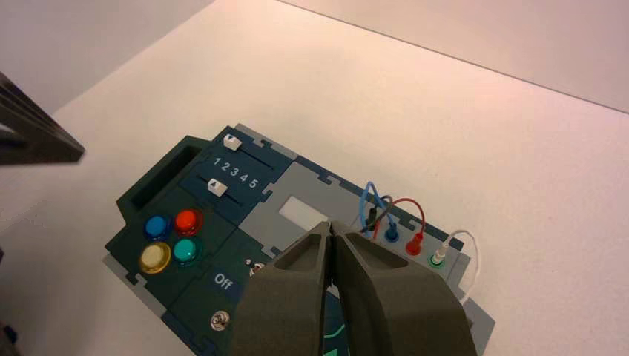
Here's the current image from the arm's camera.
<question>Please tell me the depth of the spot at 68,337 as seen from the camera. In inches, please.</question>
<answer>13.7 inches</answer>
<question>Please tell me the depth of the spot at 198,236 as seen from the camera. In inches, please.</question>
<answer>13.2 inches</answer>
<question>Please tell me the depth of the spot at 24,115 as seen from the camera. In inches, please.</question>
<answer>8.0 inches</answer>
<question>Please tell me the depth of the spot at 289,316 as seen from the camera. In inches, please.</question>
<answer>2.7 inches</answer>
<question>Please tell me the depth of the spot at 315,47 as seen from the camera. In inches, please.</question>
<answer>21.4 inches</answer>
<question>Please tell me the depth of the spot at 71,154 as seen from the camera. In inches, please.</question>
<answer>9.2 inches</answer>
